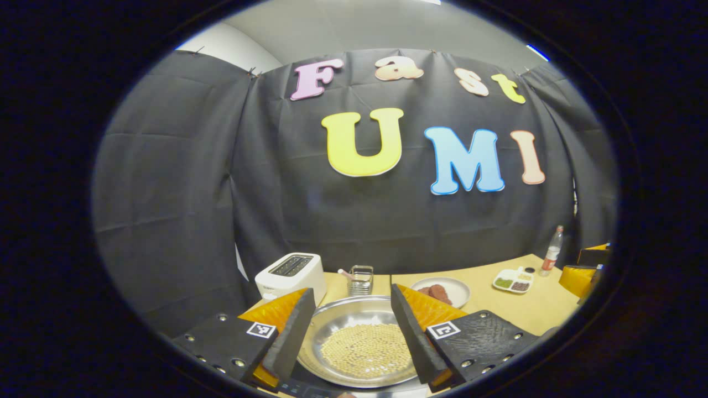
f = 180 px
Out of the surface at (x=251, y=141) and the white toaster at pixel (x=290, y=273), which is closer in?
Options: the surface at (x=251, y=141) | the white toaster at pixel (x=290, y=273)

the white toaster at pixel (x=290, y=273)

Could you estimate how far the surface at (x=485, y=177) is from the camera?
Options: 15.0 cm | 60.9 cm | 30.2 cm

60.9 cm

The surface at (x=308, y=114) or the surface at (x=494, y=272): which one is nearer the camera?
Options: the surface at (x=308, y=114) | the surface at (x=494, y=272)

the surface at (x=494, y=272)

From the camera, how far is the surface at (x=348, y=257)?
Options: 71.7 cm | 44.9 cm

71.7 cm

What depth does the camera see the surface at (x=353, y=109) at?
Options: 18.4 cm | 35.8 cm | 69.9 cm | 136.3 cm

69.9 cm

